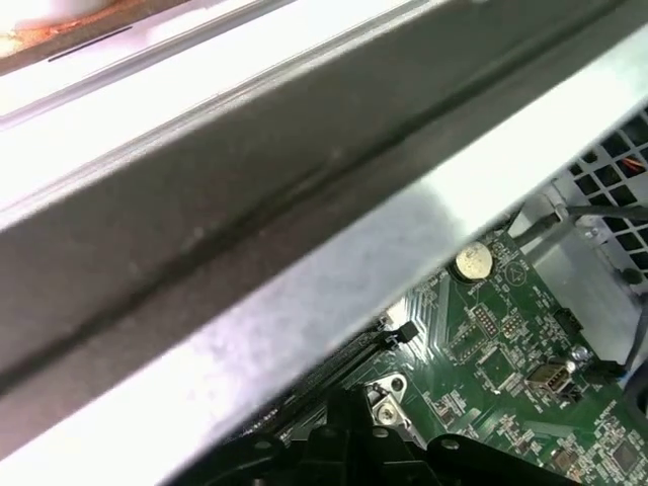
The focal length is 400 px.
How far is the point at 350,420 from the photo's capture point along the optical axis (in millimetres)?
118

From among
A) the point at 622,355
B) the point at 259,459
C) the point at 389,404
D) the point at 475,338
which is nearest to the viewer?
the point at 259,459

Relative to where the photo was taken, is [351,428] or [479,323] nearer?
[351,428]

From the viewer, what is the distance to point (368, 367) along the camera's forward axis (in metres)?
0.179

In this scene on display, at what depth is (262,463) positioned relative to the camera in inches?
3.78

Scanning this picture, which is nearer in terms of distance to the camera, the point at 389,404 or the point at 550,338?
the point at 389,404

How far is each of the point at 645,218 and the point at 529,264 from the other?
6.7 centimetres

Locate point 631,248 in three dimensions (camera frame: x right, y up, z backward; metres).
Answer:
(0.178, 0.000, -0.228)

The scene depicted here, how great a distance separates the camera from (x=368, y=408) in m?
0.126

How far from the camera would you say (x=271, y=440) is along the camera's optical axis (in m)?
0.104

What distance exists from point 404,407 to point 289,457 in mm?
92

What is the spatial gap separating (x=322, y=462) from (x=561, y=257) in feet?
0.663

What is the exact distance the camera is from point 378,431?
0.112 meters

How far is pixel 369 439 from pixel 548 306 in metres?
0.145

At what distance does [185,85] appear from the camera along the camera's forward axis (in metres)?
0.209

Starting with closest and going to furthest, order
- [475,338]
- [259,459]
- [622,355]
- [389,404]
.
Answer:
[259,459] → [389,404] → [475,338] → [622,355]

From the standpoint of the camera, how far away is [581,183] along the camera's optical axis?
0.231 metres

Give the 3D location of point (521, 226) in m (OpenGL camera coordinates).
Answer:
(0.115, 0.013, -0.231)

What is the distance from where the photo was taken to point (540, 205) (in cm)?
23.8

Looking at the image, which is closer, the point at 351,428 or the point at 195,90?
the point at 351,428

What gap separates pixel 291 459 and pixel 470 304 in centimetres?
12.8

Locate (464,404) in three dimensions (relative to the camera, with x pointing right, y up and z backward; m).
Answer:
(0.066, -0.073, -0.185)

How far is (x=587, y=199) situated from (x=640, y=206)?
0.087 ft
